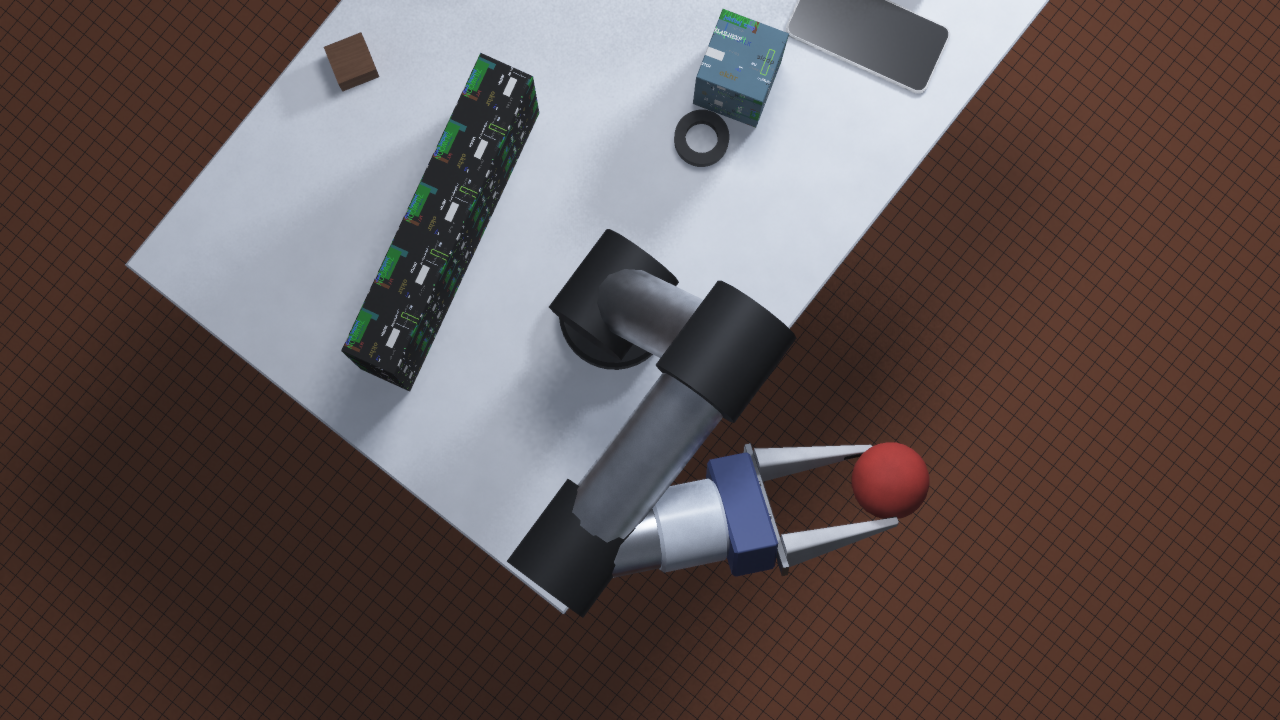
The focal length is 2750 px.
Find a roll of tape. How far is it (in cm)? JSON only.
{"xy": [706, 120], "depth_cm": 270.4}
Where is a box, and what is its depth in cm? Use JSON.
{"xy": [444, 223], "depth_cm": 252.4}
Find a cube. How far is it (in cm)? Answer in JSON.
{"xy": [351, 61], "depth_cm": 268.7}
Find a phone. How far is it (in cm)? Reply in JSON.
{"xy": [873, 38], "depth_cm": 272.3}
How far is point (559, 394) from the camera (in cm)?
269.7
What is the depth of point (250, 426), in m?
3.380
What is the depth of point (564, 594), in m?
2.368
